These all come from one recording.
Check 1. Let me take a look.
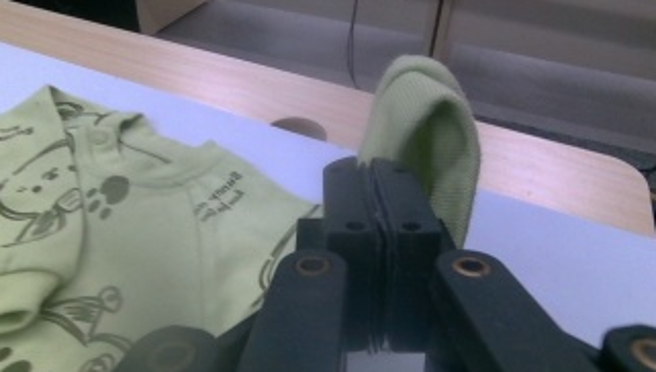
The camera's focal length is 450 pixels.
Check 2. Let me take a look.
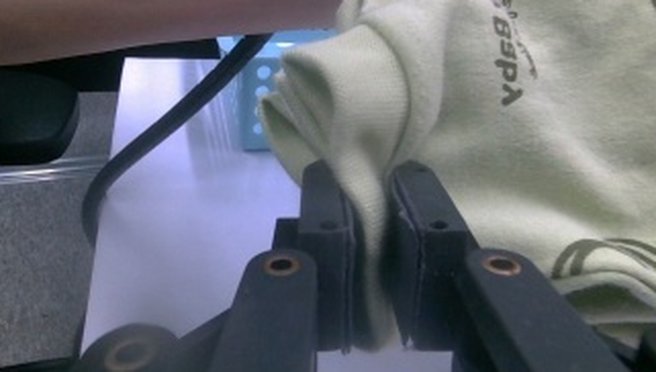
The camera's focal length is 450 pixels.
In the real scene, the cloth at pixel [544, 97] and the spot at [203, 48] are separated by 40 cm, point to point.
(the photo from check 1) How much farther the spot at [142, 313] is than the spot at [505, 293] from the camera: 14 cm.
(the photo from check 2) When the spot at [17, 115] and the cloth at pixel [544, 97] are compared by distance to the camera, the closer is the cloth at pixel [544, 97].
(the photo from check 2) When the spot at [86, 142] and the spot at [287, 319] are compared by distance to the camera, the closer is the spot at [287, 319].
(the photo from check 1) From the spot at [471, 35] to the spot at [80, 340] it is 132 cm.
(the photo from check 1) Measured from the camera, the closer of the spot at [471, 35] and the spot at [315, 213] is the spot at [315, 213].
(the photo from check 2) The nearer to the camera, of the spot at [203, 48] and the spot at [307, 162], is the spot at [307, 162].
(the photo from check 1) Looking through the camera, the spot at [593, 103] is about 141 cm away.
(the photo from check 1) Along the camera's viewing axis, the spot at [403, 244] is 7 cm out.
